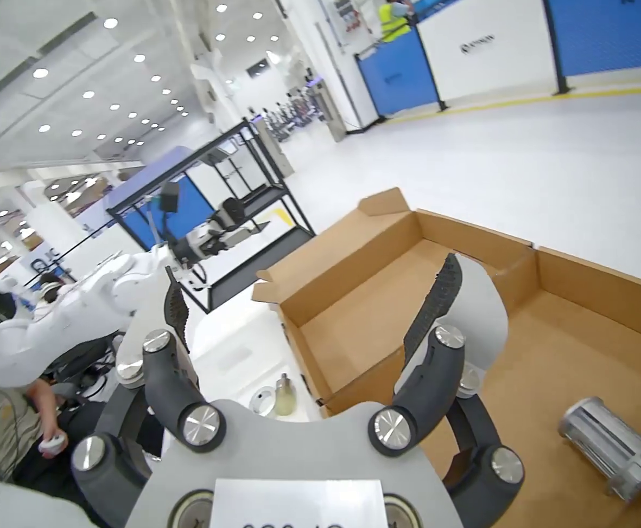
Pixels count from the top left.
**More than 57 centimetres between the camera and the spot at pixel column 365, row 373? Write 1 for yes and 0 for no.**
0

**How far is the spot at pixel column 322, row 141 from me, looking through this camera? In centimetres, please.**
It's about 485.5 centimetres away.

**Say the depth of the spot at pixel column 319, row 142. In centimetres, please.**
Close to 486.3 centimetres.

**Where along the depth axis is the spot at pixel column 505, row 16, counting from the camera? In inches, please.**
Roughly 82.8 inches from the viewpoint.

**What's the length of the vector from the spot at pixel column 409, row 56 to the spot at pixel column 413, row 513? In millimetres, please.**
About 4074 millimetres, straight-line.

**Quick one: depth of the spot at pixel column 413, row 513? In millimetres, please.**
The spot at pixel column 413, row 513 sits about 52 millimetres away.

